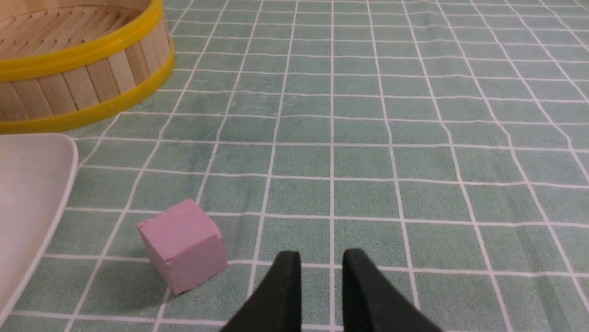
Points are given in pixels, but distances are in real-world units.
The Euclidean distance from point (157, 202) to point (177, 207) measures 65 millimetres.
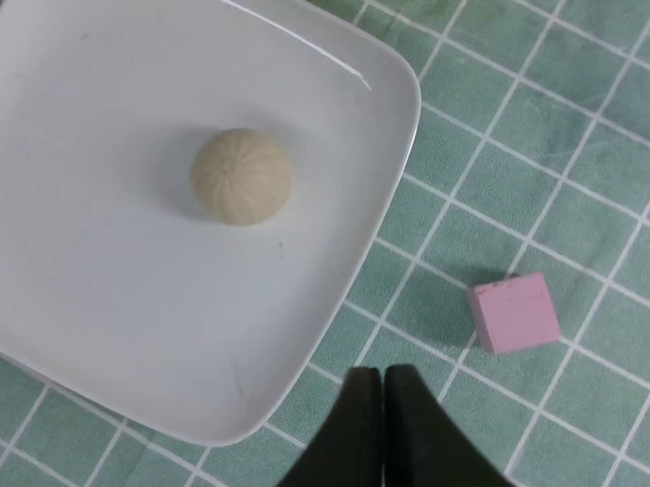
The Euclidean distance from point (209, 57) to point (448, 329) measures 203 millimetres.
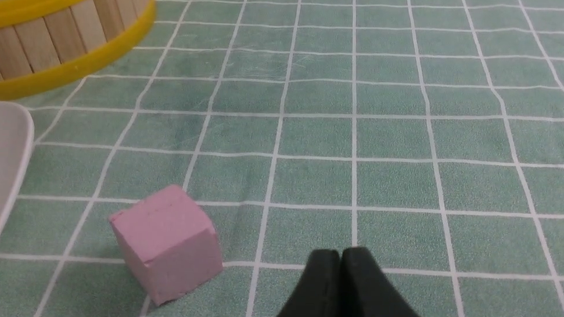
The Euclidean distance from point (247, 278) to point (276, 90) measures 148 millimetres.
